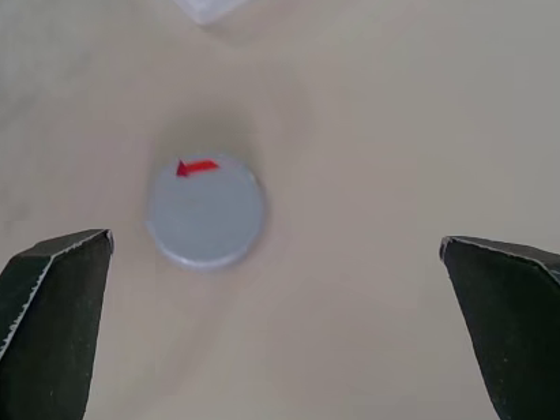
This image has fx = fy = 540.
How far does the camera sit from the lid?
0.234 m
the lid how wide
0.052 m
